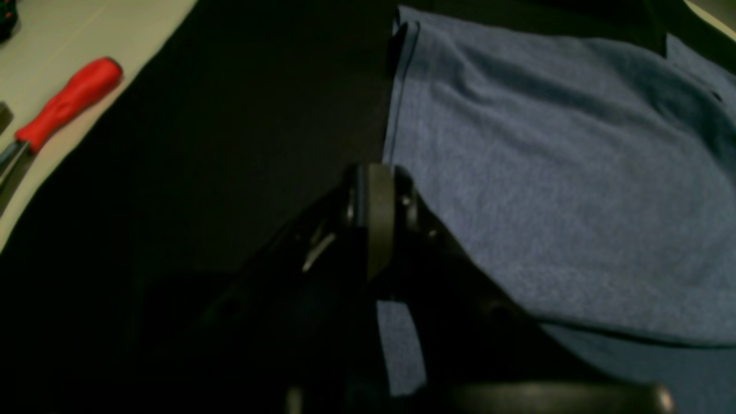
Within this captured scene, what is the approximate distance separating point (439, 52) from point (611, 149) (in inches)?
6.51

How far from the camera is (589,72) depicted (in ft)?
0.971

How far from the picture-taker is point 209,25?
0.259 m

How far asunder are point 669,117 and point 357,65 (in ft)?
0.956

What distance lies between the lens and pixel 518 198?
0.216m

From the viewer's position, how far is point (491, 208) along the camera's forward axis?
0.685 feet

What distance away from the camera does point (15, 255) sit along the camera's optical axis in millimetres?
151

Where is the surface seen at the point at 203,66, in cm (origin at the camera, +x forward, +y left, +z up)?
(23.5, 12.9, 10.8)

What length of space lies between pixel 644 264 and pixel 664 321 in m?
0.036

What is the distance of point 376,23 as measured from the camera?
298 millimetres

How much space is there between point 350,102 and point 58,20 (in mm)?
237

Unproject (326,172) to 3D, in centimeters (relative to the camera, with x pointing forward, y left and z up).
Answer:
(20.4, 3.1, 2.5)

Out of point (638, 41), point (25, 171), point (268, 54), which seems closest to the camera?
point (25, 171)

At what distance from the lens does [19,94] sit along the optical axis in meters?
0.201

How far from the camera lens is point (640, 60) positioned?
30.6 cm

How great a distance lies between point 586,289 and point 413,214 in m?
0.163

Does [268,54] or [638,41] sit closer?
[268,54]

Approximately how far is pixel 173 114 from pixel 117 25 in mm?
114

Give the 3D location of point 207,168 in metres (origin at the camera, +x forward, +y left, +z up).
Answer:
(0.192, 0.103, 0.026)

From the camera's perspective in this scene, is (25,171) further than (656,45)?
No

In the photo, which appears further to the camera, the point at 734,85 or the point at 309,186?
the point at 734,85

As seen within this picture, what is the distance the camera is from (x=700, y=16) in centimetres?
43.3

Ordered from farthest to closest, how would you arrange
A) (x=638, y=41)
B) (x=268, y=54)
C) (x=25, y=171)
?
1. (x=638, y=41)
2. (x=268, y=54)
3. (x=25, y=171)
